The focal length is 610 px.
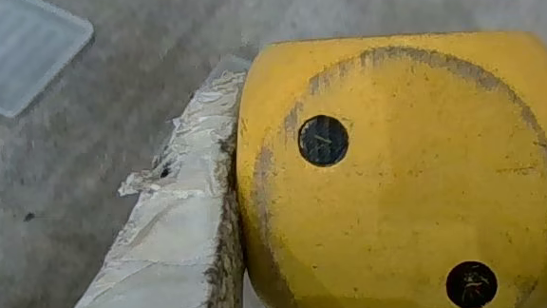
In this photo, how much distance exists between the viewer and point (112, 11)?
96.7cm

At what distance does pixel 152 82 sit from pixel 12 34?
249mm

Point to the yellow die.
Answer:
(403,193)

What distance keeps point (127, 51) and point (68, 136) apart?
15.3 centimetres

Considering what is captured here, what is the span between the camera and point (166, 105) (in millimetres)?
857

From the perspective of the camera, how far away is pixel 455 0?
0.89 metres

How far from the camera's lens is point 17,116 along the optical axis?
89.2cm

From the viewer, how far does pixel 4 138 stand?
0.88m

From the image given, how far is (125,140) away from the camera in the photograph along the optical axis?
846 mm

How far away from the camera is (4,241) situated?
0.80m

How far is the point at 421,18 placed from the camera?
877mm

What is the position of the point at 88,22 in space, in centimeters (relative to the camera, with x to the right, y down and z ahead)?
(-28.0, -20.2, 95.9)

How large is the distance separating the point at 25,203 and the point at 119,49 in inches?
10.13

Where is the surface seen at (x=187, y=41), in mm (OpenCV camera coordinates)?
(-125, -167, 916)

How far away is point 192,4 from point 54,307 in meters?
0.47
